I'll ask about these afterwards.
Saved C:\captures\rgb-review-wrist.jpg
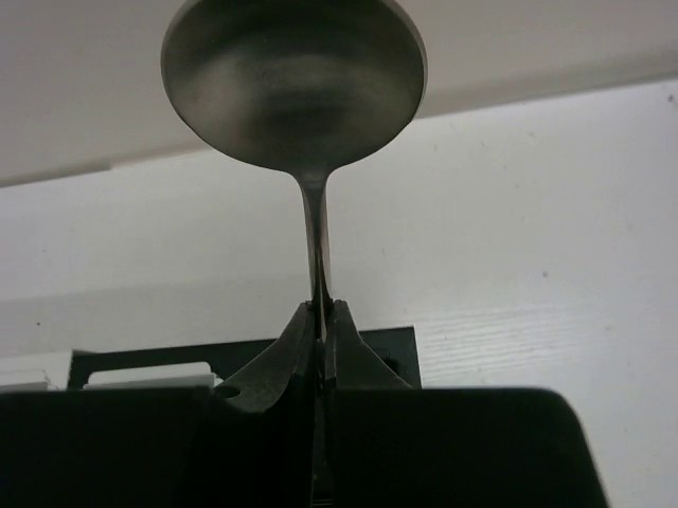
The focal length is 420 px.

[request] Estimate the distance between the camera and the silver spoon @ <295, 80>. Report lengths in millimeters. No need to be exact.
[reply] Roughly 107 mm
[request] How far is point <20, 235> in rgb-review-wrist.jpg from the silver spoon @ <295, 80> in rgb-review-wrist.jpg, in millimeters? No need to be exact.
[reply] Roughly 444 mm
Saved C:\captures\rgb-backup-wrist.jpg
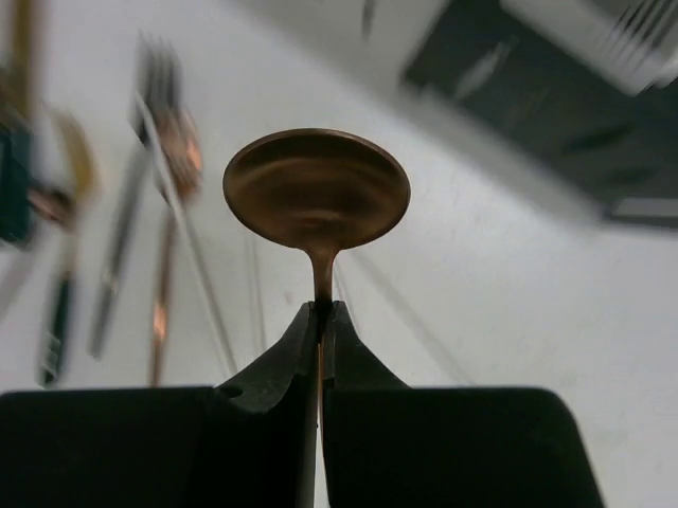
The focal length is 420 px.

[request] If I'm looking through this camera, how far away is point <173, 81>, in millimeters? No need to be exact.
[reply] Roughly 279 mm
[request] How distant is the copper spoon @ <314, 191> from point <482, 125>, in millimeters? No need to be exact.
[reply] Roughly 155 mm
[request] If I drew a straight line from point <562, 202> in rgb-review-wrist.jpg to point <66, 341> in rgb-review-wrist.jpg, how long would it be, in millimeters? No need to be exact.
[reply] Roughly 455 mm
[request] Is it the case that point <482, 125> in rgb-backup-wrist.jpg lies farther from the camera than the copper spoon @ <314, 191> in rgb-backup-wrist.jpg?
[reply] Yes
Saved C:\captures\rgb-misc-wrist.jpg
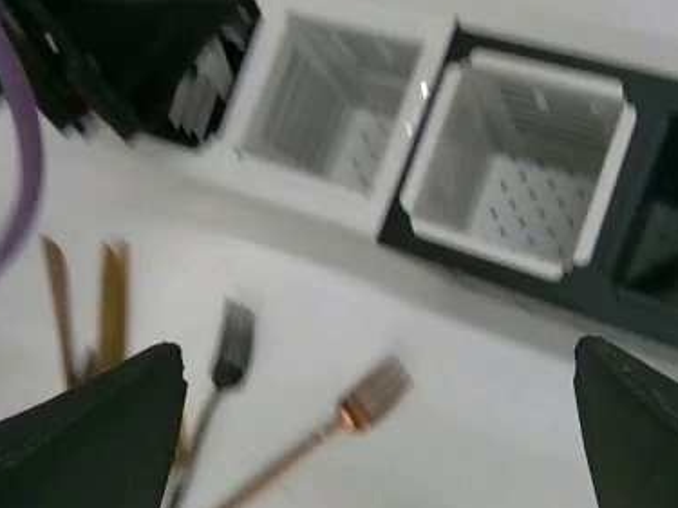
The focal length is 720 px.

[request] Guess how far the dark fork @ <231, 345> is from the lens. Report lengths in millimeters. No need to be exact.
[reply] Roughly 482 mm
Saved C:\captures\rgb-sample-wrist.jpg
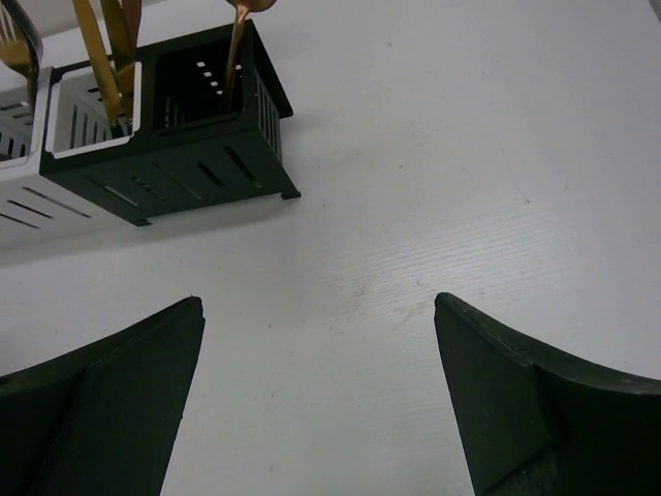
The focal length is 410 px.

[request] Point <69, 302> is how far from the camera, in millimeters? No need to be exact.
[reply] Roughly 440 mm
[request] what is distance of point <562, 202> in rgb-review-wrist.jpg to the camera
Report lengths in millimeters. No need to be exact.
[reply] Roughly 358 mm
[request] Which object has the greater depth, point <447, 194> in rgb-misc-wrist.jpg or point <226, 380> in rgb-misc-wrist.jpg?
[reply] Point <226, 380> in rgb-misc-wrist.jpg
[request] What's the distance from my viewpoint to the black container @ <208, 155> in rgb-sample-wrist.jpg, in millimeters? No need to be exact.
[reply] Roughly 329 mm
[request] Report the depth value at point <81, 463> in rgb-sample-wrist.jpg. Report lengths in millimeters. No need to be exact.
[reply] Roughly 77 mm
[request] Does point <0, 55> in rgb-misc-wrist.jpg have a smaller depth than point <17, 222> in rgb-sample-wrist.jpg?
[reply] Yes
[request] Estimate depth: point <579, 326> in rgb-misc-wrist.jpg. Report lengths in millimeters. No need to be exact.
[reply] Roughly 403 mm
